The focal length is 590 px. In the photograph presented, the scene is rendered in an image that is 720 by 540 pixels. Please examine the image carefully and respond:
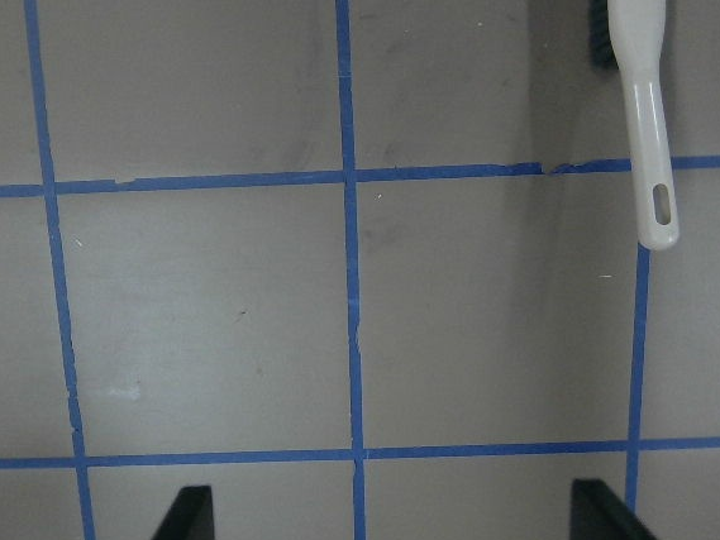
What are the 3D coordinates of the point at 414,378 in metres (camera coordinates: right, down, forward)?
(0.046, 0.093, 0.500)

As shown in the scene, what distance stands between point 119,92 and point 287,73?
0.442ft

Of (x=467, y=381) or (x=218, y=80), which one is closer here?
(x=218, y=80)

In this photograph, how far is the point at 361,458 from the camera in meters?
0.51

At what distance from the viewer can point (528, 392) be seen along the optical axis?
503 millimetres

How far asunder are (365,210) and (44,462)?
1.179ft

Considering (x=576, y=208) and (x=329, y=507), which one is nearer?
(x=576, y=208)

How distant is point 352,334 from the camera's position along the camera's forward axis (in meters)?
0.49

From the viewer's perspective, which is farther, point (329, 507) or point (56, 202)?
point (329, 507)

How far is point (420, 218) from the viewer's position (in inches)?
18.95

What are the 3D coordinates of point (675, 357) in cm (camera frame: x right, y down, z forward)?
(26.6, 7.4, 50.0)

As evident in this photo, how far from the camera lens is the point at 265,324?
0.49 m

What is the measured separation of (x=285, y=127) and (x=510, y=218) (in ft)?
0.64

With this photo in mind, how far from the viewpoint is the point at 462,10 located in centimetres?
45.9

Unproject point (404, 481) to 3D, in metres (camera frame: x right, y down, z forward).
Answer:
(0.039, 0.186, 0.514)

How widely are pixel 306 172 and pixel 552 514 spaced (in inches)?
14.45

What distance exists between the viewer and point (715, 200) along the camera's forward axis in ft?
1.58

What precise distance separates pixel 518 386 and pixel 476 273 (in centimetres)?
10.5

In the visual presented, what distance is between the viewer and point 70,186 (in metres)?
0.47

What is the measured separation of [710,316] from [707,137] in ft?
0.48

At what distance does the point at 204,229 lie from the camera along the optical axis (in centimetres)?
48.1
